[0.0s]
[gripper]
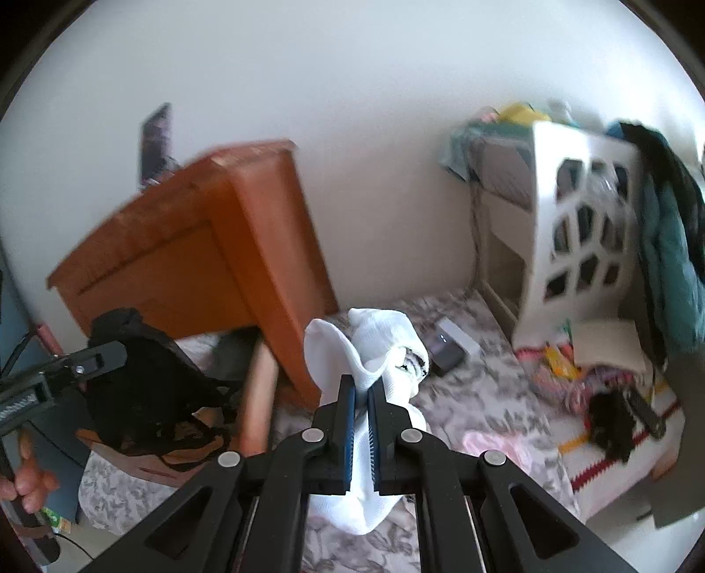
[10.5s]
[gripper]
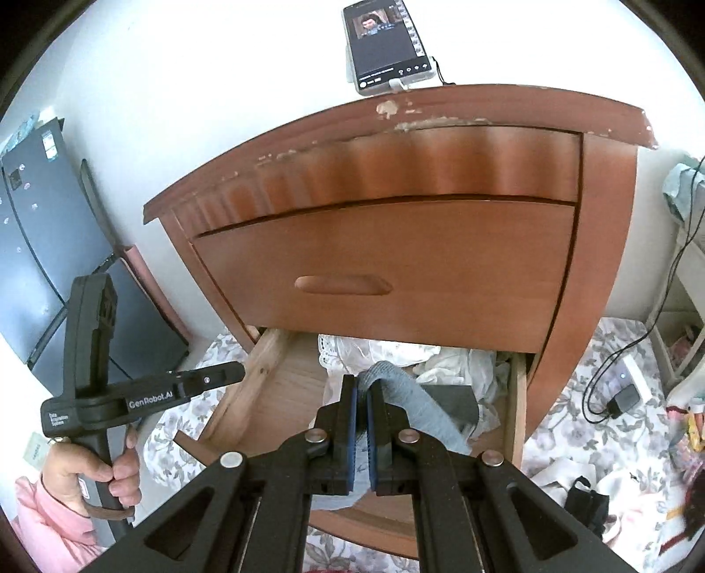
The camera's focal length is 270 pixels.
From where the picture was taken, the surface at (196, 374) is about 5.7 in away.
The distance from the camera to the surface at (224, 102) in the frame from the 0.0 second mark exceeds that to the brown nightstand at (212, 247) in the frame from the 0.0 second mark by 6.6 in.
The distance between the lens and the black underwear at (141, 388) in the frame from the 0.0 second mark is 4.9 in.
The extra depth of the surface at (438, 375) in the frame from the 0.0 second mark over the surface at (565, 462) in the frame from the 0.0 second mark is 8.6 in.
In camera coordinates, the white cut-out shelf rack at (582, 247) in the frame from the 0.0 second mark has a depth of 16.0 in.
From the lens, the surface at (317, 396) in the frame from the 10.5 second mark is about 14.2 in away.
